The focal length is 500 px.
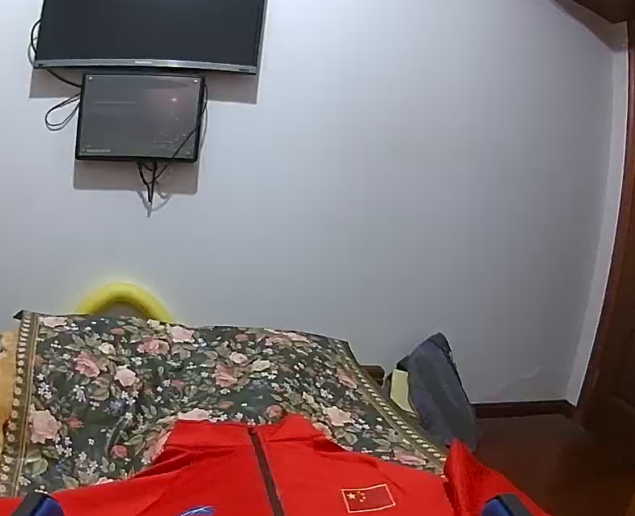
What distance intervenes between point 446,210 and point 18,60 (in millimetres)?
1617

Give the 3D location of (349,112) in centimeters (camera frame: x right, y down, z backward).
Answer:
(11.8, -51.7, -169.5)

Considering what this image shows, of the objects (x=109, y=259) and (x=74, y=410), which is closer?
(x=74, y=410)

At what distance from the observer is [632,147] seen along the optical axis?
1972 millimetres

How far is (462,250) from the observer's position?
191.7 cm

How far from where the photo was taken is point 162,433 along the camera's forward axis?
0.689 meters

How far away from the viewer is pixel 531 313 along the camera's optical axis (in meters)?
2.082

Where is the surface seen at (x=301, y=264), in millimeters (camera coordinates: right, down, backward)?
(-56, 23, -1735)

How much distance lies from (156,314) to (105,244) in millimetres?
291

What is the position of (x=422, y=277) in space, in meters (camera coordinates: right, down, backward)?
(0.404, 0.068, -1.882)

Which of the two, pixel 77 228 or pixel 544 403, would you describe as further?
pixel 544 403

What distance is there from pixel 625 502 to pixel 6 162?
2.491 metres

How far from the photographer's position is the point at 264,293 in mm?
1712

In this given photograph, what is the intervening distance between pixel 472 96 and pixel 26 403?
180.5 cm

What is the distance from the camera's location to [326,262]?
1.758m

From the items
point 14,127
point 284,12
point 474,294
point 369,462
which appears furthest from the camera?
point 474,294

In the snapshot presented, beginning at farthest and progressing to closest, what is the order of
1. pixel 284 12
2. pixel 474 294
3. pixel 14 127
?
pixel 474 294
pixel 284 12
pixel 14 127

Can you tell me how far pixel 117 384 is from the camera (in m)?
0.744

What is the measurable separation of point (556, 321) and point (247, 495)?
2.045 metres

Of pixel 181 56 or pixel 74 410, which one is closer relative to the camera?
pixel 74 410

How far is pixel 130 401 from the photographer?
73.7cm

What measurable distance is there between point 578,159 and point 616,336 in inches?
32.20

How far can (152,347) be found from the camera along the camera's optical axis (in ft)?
2.876
